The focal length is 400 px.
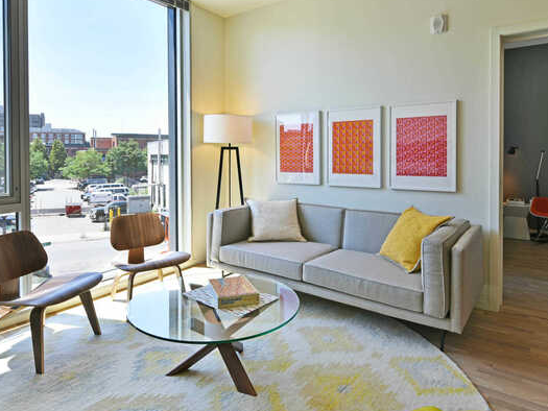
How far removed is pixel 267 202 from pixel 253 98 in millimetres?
1309

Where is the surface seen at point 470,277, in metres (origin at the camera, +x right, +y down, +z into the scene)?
(1.26, 0.46, 2.60)

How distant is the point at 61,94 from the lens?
10.4 ft

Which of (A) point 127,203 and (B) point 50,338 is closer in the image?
(B) point 50,338

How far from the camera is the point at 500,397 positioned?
2054mm

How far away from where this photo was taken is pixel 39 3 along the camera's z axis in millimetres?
2981

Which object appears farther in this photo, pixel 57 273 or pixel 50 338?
pixel 57 273

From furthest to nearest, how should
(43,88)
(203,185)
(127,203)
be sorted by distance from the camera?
(203,185), (127,203), (43,88)

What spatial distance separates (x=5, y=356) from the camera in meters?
2.38

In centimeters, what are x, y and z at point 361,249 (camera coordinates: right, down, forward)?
(75, 38, 343)

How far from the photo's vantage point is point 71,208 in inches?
131

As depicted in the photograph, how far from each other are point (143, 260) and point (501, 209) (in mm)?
2913

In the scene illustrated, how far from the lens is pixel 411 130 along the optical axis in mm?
3407

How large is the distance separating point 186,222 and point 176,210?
0.56 ft

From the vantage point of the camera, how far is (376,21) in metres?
3.54

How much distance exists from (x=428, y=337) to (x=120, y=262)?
2.45 m

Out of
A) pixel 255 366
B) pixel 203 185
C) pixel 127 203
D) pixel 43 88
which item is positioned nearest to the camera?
pixel 255 366

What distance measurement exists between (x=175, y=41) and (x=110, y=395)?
3.44m

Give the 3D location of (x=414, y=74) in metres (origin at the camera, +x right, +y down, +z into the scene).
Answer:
(1.19, -1.11, 3.38)

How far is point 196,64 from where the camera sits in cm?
424

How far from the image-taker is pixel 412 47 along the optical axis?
3372mm

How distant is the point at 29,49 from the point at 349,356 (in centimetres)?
316
